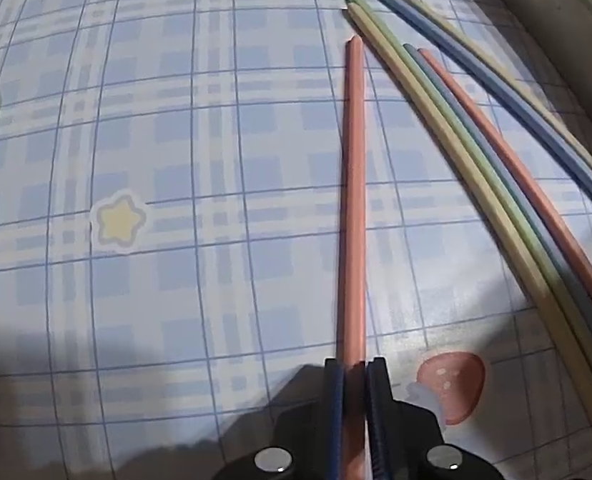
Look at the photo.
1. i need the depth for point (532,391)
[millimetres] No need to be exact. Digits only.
131
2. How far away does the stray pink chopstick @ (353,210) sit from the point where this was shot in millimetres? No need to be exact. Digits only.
141
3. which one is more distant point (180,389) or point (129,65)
point (129,65)
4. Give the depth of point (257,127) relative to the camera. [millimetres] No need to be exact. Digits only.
148
